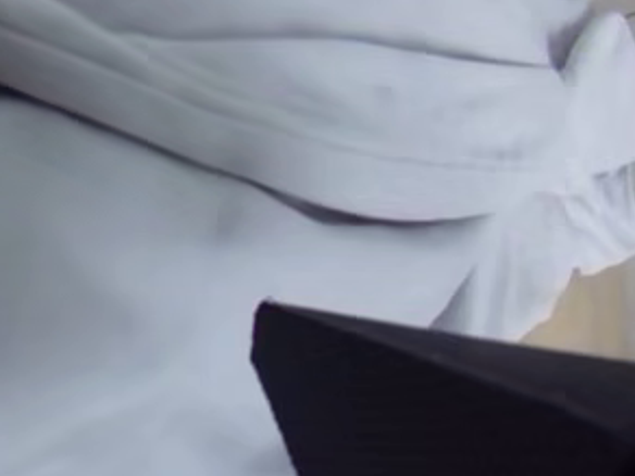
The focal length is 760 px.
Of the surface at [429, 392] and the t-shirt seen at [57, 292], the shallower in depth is the surface at [429, 392].
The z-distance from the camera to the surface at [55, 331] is 126 millimeters.
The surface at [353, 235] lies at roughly 213 millimeters from the camera.
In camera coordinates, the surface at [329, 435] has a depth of 95 millimeters.
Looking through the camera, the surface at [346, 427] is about 92 millimeters away.
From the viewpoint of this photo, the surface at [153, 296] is 146 millimeters away.
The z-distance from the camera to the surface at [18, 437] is 121 millimeters.
